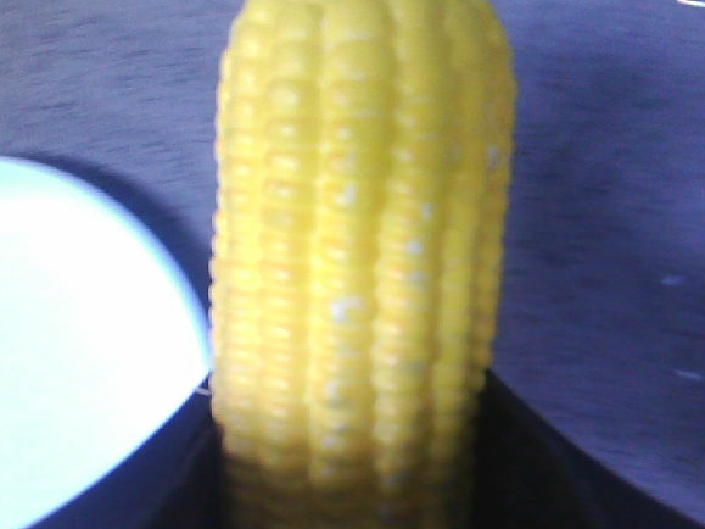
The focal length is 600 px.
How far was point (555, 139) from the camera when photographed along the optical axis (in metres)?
0.209

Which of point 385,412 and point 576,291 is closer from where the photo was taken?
point 385,412

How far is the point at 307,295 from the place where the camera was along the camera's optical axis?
0.262 feet

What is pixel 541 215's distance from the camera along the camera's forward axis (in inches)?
8.28

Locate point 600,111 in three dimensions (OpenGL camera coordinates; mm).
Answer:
(85, 52, -207)

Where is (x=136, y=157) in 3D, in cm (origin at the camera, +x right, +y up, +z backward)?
(-8.3, 4.1, -23.0)

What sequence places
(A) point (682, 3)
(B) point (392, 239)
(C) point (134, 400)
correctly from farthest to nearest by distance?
(C) point (134, 400), (A) point (682, 3), (B) point (392, 239)

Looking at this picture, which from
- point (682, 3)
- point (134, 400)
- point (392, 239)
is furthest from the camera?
point (134, 400)

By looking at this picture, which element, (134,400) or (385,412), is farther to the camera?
(134,400)

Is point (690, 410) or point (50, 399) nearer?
point (690, 410)

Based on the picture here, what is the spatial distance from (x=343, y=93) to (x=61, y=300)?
0.646ft

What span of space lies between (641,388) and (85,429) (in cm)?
20.4

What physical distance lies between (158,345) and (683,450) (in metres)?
0.187

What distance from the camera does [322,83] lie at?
78 mm

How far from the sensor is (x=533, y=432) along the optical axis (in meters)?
0.083

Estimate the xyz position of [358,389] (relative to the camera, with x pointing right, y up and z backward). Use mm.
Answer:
(1, -17, -80)

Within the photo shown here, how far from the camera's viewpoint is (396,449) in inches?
3.21

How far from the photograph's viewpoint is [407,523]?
0.272 feet

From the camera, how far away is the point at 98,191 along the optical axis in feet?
0.711

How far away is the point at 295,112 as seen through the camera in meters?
0.079

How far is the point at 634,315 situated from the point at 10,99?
0.818 ft

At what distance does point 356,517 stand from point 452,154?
1.97 inches

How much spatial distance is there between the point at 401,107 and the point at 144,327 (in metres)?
0.179
